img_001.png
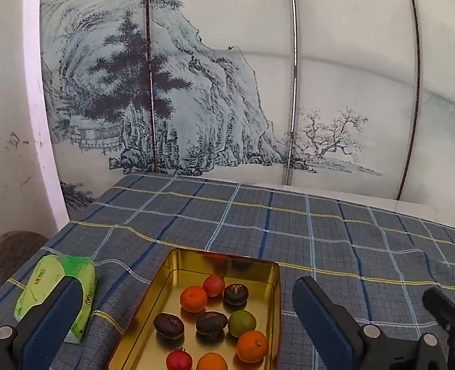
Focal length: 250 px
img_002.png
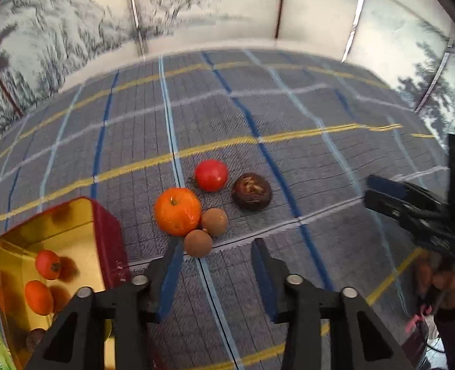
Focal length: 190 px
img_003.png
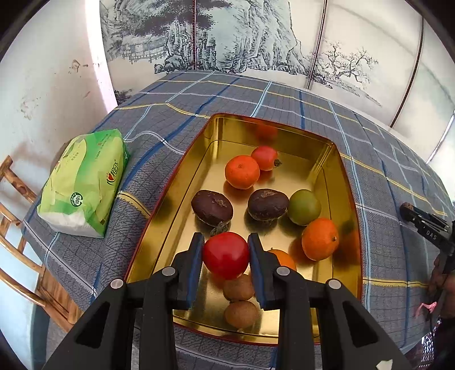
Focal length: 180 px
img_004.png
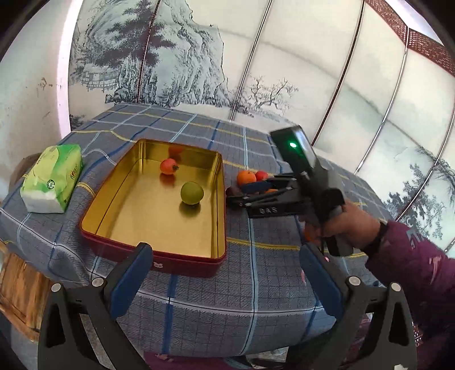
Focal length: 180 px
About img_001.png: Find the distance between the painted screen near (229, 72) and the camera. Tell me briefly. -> Roughly 783 millimeters.
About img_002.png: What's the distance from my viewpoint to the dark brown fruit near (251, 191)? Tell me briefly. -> 173 millimeters from the camera.
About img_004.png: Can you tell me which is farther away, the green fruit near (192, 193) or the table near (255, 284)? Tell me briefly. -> The green fruit, I'd say.
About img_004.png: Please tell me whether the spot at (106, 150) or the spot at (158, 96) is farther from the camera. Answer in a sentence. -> That's the spot at (158, 96).
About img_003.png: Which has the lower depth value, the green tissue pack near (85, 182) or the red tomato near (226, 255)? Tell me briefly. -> The red tomato, it seems.
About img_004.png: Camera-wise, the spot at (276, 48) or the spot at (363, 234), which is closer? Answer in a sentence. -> I'd say the spot at (363, 234).
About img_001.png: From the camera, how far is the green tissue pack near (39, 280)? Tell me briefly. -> Looks like 253 millimeters.
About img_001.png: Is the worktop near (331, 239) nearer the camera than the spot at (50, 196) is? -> yes
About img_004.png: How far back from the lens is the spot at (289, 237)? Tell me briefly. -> Maybe 291 millimeters.
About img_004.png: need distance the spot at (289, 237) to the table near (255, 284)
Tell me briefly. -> ~118 millimeters
